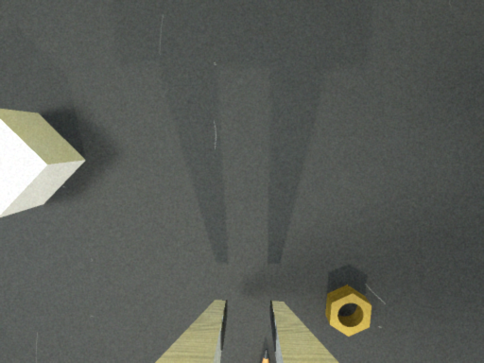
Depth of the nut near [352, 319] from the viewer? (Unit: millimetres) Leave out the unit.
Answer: 171
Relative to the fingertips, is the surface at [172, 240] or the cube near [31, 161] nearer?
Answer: surface at [172, 240]
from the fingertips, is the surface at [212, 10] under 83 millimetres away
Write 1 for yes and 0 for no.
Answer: 0
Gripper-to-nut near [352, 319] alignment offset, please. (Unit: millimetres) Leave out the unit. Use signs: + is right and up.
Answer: [+52, -12]
